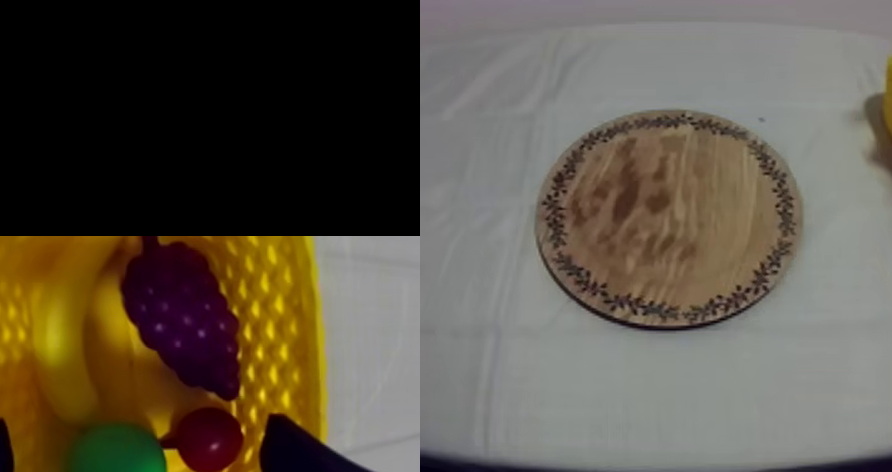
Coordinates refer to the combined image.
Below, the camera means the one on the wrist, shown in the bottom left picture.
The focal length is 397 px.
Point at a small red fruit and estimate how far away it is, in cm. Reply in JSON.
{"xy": [211, 438], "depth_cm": 24.4}
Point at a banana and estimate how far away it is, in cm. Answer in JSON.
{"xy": [66, 346], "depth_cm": 23.1}
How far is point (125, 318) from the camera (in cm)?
27.2
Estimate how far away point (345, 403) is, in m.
0.308
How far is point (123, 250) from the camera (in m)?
0.258
